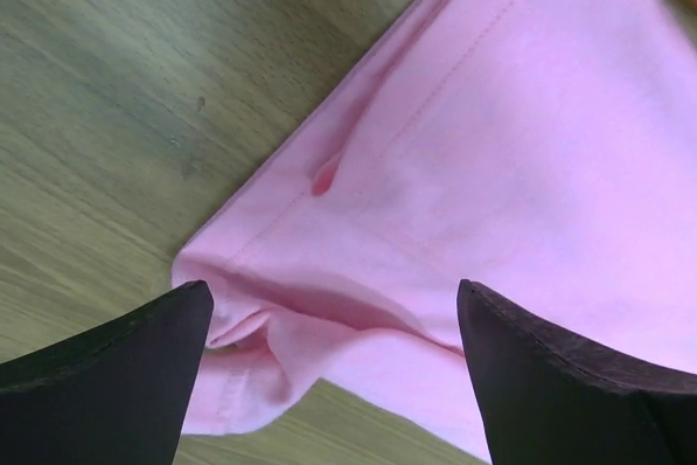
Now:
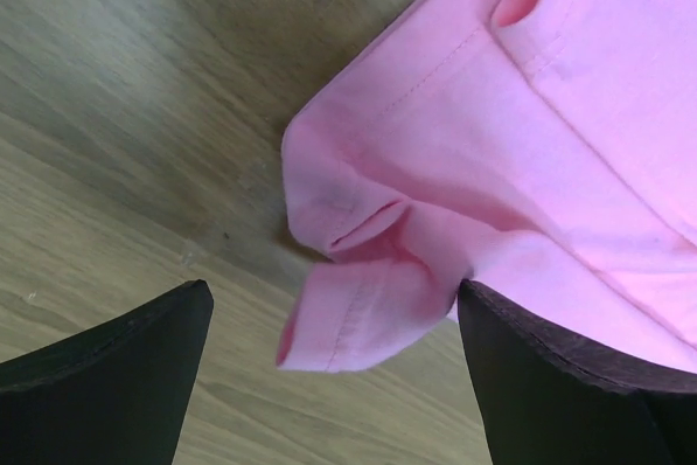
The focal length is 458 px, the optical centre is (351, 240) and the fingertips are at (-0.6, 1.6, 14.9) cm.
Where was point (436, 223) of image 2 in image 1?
[294, 327]
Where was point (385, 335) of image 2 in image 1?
[253, 412]
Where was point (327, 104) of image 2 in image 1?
[205, 238]
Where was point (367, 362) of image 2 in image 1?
[247, 428]
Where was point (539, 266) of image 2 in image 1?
[390, 357]
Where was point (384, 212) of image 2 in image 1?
[251, 318]
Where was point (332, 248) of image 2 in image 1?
[211, 345]
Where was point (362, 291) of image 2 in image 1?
[232, 379]
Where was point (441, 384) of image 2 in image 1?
[348, 430]
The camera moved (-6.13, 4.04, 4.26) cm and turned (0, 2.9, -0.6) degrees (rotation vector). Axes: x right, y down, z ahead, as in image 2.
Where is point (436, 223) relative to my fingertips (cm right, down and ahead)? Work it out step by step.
Same point in image 1: (294, 327)
Lens distortion: small
With the camera's turn undone = (294, 327) rotated by (0, -2.9, 0.6) degrees = (269, 327)
Shift in x = 269 − 436 = -167 px
Pixels from centre = 269 − 351 = -82 px
Depth = (focal length × move right − pixels from centre × move ahead) ÷ shift = (458 × (-6.13) − (-82) × 4.26) ÷ (-167) = (-2807.54 − (-349.32)) ÷ (-167) = -2458.22 ÷ (-167) = 14.7 cm
Right of the camera = (x − centre x) × depth ÷ focal length = (436 − 351) × 14.7 ÷ 458 = 2.7 cm
Down from the camera = (y − centre y) × depth ÷ focal length = (223 − 240) × 14.7 ÷ 458 = -0.5 cm
From the fingertips = (right, down, depth) − fingertips = (2.7, -0.5, 14.7) − (-0.6, 1.6, 14.9) = (3.3, -2.1, -0.2) cm
Between the fingers? no
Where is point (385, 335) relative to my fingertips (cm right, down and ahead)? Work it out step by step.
Same point in image 1: (253, 412)
Lens distortion: small
With the camera's turn undone = (253, 412) rotated by (0, -2.9, 0.6) degrees = (227, 413)
Shift in x = 227 − 385 = -158 px
Pixels from centre = 227 − 351 = -124 px
Depth = (focal length × move right − pixels from centre × move ahead) ÷ shift = (458 × (-6.13) − (-124) × 4.26) ÷ (-158) = (-2807.54 − (-528.24)) ÷ (-158) = -2279.3 ÷ (-158) = 14.4 cm
Right of the camera = (x − centre x) × depth ÷ focal length = (385 − 351) × 14.4 ÷ 458 = 1.1 cm
Down from the camera = (y − centre y) × depth ÷ focal length = (335 − 240) × 14.4 ÷ 458 = 3.0 cm
From the fingertips = (right, down, depth) − fingertips = (1.1, 3.0, 14.4) − (-0.6, 1.6, 14.9) = (1.7, 1.4, -0.5) cm
Between the fingers? yes
